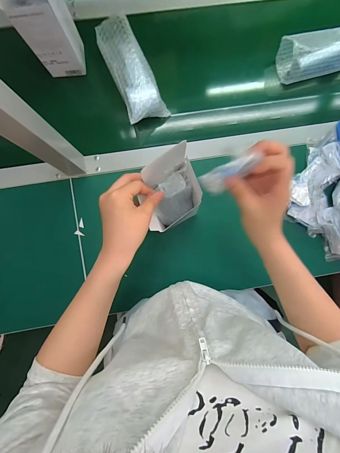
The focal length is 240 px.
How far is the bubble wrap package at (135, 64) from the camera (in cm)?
49.8
